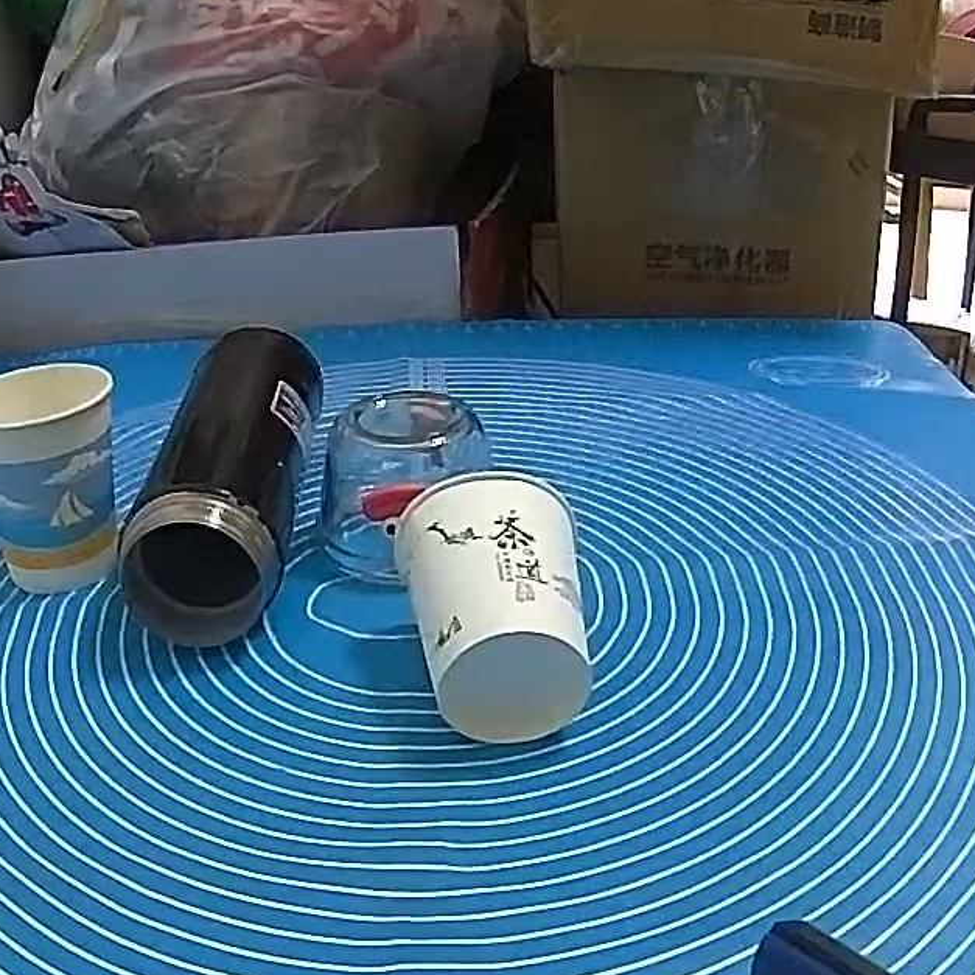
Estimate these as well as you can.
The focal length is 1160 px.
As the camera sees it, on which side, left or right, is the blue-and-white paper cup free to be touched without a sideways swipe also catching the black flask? Left
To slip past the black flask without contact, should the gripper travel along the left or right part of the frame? Right
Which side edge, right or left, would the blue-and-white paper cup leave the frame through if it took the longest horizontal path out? Right
